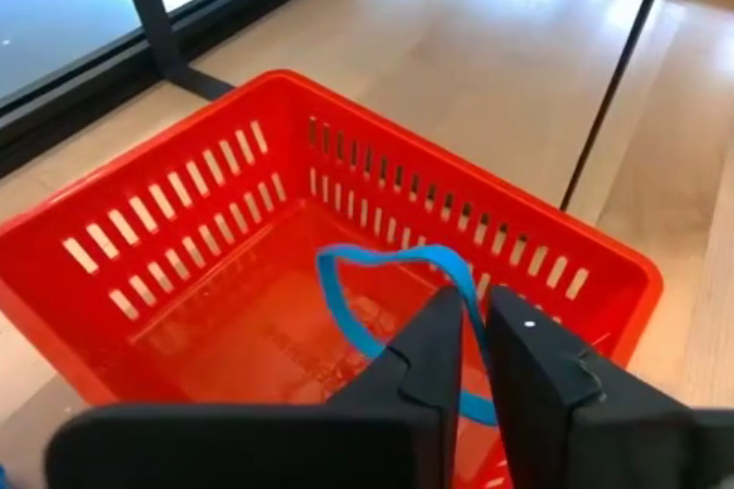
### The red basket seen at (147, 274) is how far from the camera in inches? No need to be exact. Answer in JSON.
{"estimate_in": 6}

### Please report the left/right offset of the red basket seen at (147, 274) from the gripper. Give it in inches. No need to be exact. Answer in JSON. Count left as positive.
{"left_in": 4}

